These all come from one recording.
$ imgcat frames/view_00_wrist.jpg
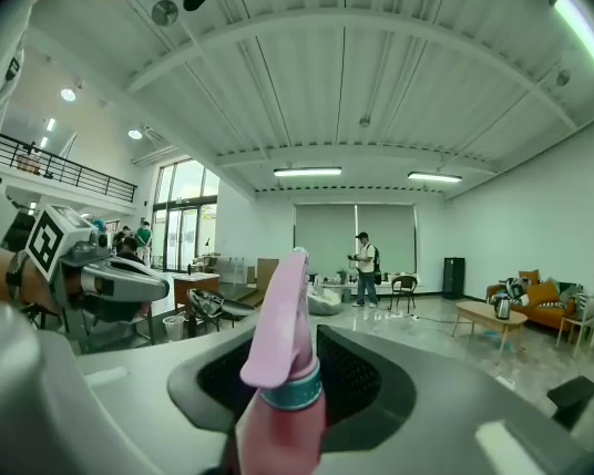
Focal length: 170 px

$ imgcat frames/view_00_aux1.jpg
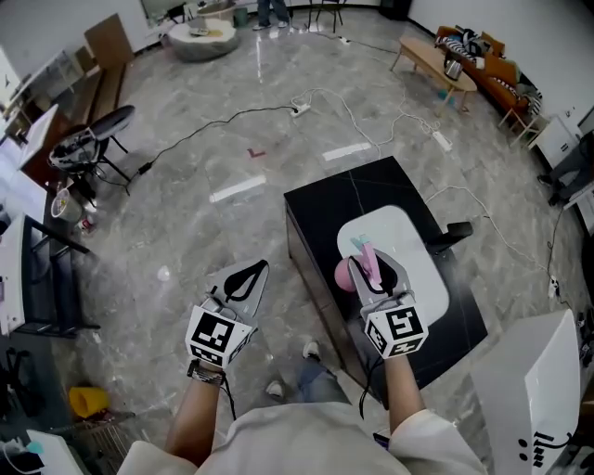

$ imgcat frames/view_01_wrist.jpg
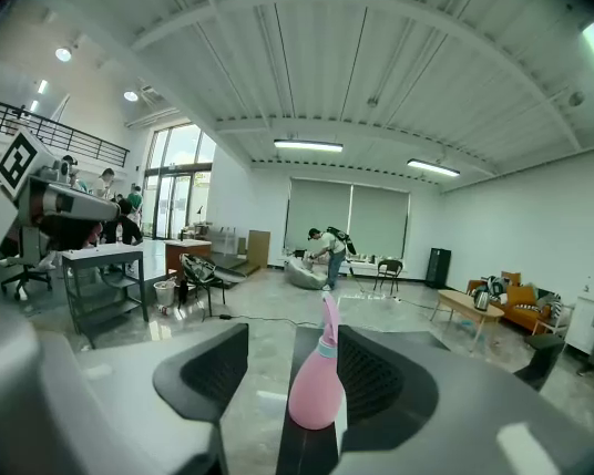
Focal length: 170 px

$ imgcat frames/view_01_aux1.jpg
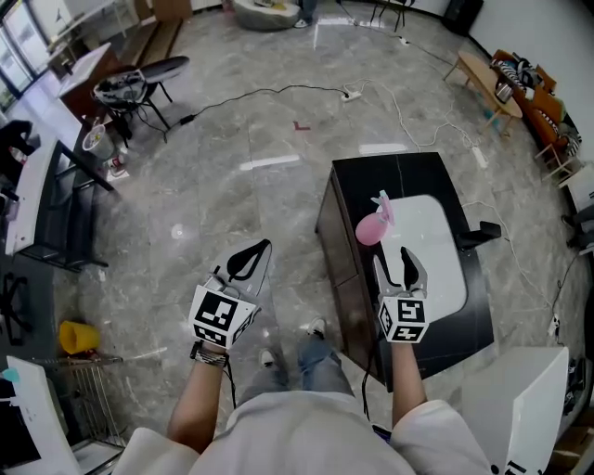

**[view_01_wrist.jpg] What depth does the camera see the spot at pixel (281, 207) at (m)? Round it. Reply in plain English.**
4.7 meters, roughly.

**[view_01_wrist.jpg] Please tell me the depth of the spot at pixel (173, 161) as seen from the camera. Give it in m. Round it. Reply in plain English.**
The camera is 5.2 meters from the spot at pixel (173, 161).

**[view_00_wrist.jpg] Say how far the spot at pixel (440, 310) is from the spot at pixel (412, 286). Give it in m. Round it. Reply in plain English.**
0.8 meters

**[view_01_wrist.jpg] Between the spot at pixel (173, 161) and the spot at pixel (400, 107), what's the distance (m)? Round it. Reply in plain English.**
Straight line: 7.1 meters.

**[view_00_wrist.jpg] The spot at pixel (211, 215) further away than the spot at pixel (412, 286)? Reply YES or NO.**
YES

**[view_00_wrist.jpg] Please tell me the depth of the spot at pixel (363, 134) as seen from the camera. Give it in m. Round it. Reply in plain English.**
Its depth is about 2.3 meters.

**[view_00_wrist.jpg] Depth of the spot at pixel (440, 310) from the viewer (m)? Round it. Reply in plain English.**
Approximately 2.6 meters.

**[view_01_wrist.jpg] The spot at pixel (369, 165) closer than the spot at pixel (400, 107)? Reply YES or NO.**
NO

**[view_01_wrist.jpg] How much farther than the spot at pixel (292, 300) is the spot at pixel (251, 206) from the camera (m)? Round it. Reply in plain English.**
2.2 meters more distance.

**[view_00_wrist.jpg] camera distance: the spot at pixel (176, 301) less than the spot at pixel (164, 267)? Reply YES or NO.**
YES

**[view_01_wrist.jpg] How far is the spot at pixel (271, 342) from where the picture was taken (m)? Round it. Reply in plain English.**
Looks like 1.5 meters.

